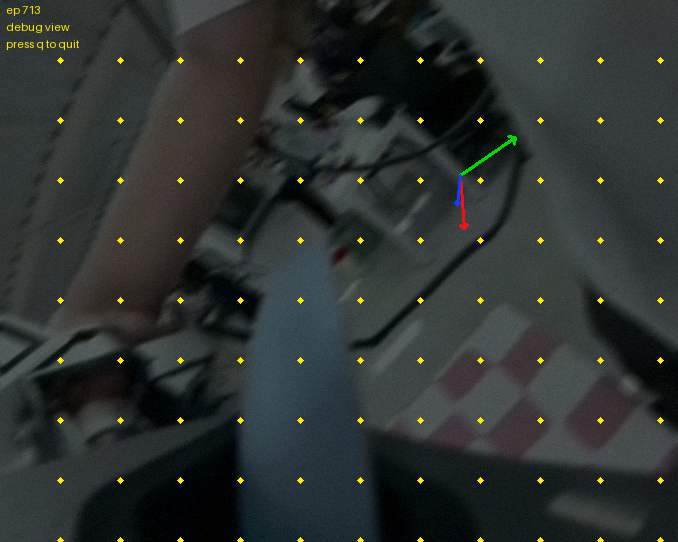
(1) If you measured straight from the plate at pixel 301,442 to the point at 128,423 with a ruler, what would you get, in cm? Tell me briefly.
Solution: I'd say 9.3 centimetres.
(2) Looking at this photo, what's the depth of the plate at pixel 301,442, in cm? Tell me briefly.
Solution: It's 7.2 centimetres away.
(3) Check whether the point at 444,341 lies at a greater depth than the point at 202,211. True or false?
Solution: true
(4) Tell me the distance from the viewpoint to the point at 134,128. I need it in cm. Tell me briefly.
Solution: It's roughly 370.9 centimetres from the lens.
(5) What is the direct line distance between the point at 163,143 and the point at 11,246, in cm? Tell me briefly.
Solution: approx 365.9 centimetres
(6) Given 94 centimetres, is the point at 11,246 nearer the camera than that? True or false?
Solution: false
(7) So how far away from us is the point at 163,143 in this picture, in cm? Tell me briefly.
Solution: Close to 19.2 centimetres.
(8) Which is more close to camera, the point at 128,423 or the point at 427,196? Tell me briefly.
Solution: Closer: the point at 128,423
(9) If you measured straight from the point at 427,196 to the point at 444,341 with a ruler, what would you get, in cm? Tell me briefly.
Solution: Looks like 113.9 centimetres.
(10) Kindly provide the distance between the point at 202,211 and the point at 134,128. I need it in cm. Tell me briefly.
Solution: Just about 499.2 centimetres.
